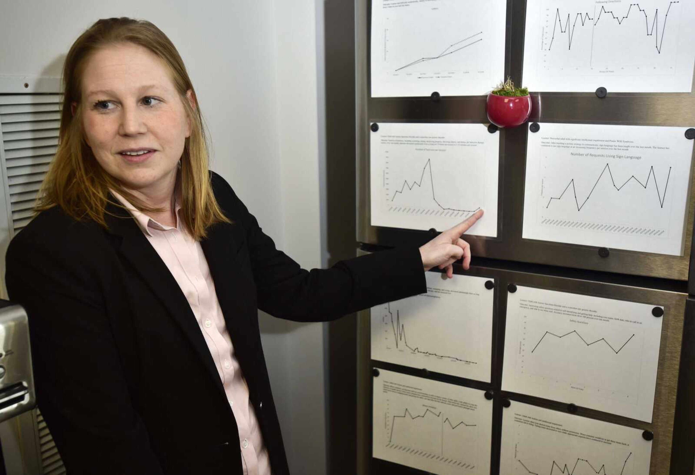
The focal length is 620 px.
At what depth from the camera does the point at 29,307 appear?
102 centimetres

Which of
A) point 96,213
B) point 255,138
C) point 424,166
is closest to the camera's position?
point 96,213

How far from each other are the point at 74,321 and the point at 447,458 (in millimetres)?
929

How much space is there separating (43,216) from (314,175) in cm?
91

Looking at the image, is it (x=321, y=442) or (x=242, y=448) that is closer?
(x=242, y=448)

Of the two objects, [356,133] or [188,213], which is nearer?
[188,213]

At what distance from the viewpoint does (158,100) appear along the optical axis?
3.70ft

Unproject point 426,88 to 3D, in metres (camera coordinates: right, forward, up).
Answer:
(0.17, 1.35, 0.33)

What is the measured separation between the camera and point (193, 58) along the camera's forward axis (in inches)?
60.6

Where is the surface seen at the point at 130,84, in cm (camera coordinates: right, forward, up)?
(-38, 108, 27)

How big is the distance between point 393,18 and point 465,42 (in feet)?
0.58

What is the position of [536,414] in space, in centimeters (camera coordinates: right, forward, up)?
(42, 136, -39)

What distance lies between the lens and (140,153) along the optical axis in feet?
3.59

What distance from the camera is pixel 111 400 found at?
40.6 inches

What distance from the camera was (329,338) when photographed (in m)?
1.94

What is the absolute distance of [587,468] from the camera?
1324 mm

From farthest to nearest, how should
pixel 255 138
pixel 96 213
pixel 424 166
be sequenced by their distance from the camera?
1. pixel 255 138
2. pixel 424 166
3. pixel 96 213

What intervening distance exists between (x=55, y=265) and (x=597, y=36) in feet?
3.47

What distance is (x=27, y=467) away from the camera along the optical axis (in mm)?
1250

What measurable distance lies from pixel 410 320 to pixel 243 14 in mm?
949

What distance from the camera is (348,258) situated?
1870 millimetres

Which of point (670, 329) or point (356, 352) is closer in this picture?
point (670, 329)

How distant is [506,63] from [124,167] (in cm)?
77
